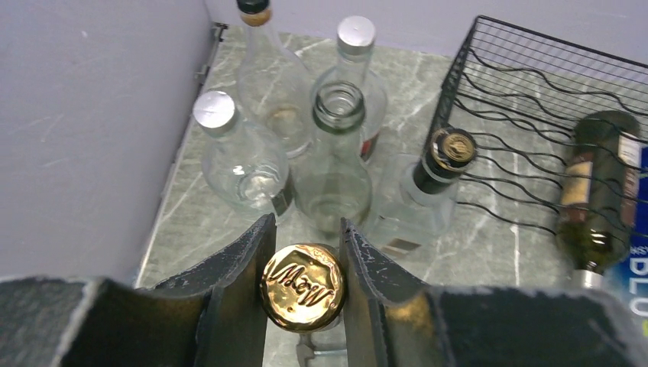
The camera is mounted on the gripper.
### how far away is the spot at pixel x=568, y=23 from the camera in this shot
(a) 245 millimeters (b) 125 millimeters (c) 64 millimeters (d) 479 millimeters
(d)

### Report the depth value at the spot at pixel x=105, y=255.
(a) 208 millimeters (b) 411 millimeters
(b)

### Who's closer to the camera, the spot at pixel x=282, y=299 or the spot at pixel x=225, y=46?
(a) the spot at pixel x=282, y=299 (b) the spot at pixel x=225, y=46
(a)

